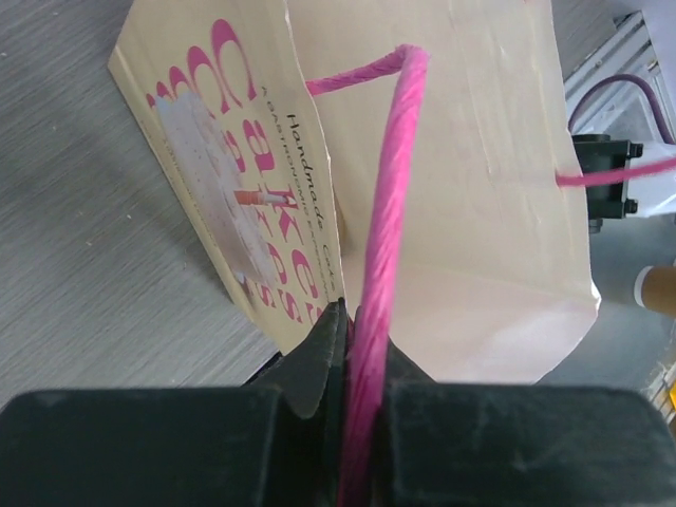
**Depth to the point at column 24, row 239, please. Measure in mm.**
334 millimeters

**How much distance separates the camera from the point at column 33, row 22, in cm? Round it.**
32 centimeters

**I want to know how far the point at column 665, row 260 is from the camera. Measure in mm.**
671 millimeters

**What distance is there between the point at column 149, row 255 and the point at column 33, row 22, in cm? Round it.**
18 centimeters

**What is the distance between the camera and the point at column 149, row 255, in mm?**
370 millimeters

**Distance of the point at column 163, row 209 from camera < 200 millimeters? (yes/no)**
No

